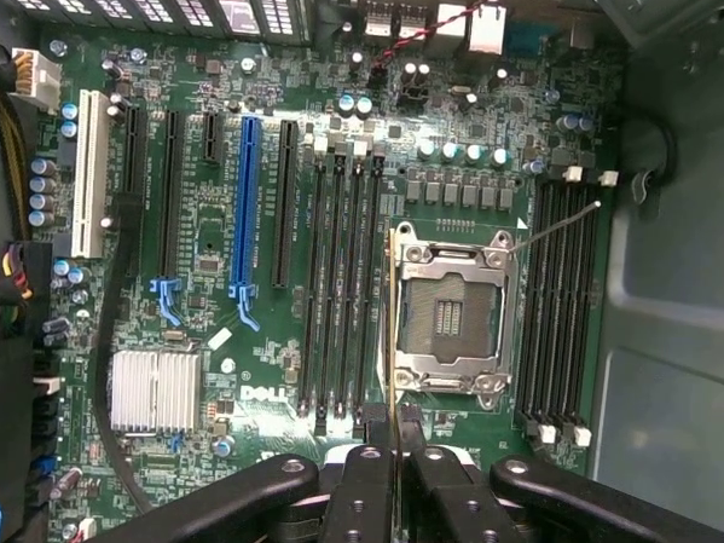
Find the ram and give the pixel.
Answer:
(394, 341)

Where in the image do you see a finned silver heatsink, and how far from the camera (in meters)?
(156, 390), 0.257 meters

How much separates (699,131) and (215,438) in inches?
11.39

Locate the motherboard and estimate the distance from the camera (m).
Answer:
(208, 328), 0.264 m

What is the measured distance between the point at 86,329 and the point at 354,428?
15.7cm

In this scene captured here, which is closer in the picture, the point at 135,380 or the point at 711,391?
the point at 711,391

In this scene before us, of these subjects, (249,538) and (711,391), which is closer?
(249,538)

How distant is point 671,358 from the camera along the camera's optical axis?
0.22 meters

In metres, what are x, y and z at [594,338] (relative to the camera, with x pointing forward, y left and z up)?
(0.276, -0.135, -0.039)

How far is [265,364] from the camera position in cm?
26.6

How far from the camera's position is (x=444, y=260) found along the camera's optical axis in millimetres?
265

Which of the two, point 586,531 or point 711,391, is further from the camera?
point 711,391

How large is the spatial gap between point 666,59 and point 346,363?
0.735ft

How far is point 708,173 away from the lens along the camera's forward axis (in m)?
0.21

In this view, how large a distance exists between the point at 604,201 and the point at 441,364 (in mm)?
133

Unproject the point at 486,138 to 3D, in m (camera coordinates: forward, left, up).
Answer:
(0.268, -0.070, 0.075)

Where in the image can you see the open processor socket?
(455, 310)

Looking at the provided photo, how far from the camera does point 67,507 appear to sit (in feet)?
0.87

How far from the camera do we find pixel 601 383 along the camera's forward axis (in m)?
0.27

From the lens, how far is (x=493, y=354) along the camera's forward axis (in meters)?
0.27

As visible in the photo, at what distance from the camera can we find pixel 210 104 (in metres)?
0.26
